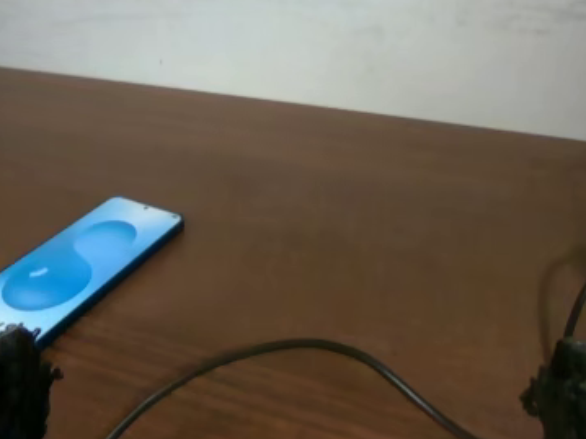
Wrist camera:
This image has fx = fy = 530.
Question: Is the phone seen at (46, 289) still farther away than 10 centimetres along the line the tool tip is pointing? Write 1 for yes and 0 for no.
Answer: 1

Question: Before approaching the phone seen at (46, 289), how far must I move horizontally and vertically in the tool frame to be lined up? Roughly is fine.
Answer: Shift 16 centimetres to the left and 14 centimetres down.

